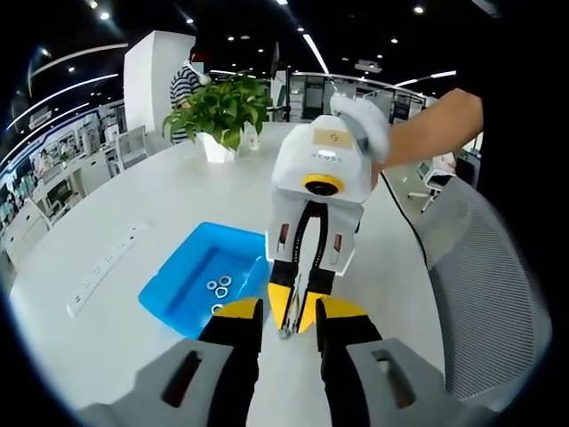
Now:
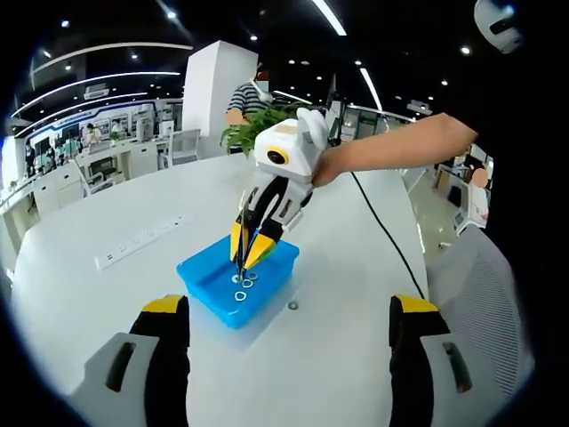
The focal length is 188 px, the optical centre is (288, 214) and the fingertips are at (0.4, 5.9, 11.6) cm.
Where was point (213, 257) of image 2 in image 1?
[175, 271]
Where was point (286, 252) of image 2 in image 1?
[255, 243]
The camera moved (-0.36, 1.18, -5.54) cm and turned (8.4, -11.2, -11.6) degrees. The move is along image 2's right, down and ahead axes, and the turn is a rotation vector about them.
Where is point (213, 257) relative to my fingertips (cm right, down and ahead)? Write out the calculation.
Match in image 1: (175, 271)
Lens distortion: large, but it has little effect on this depth
With the camera's turn undone = (175, 271) rotated by (-8.4, 11.2, 11.6) degrees = (205, 276)
Shift in y = 276 - 257 = 19 px
Pixels from centre = 276 - 214 = 62 px
Depth = (focal length · move down - pixels from centre · move ahead) / shift = (188 · 1.18 - 62 · (-5.54)) / 19 = (221.84 - (-343.48)) / 19 = 565.32 / 19 = 29.8 cm
Right of the camera ≈ -12.7 cm
Down from the camera ≈ 7.4 cm
Offset = (right, down, depth) - fingertips = (-12.7, 7.4, 29.8) - (0.4, 5.9, 11.6) = (-13.1, 1.5, 18.2) cm
If I closed now, would that point be between the fingertips? no
